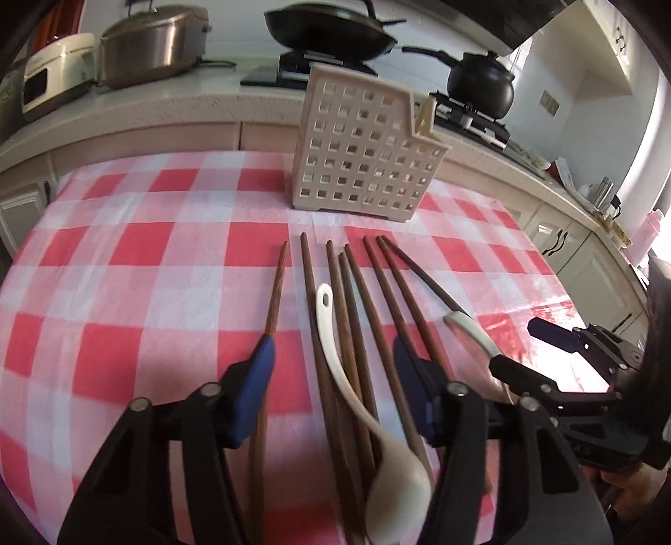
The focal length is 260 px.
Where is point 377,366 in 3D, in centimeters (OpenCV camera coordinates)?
(2.9, 6.2, 16.8)

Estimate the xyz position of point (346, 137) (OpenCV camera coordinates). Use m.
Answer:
(0.011, -0.124, 0.209)

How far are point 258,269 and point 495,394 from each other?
0.735ft

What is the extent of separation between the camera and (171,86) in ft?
0.91

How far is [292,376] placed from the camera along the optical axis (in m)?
0.15

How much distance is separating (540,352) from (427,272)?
0.17m

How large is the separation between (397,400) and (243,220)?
20.4 centimetres

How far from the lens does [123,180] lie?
23.9cm

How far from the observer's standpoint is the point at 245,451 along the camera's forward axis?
11.2 centimetres

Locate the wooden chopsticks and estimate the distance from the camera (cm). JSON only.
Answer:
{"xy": [355, 318], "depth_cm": 18.9}

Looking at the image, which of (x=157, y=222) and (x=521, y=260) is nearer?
(x=157, y=222)

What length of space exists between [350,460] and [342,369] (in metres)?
0.06

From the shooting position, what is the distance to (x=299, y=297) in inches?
7.60

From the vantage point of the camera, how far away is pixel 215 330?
6.20 inches

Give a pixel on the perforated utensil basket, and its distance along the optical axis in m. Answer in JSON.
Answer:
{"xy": [364, 146], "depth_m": 0.217}

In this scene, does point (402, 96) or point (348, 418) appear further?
point (402, 96)

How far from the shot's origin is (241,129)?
30.5 centimetres

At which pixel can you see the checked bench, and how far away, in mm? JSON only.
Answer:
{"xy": [126, 269], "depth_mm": 164}

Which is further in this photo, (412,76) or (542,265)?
(412,76)

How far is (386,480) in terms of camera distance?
0.09 metres
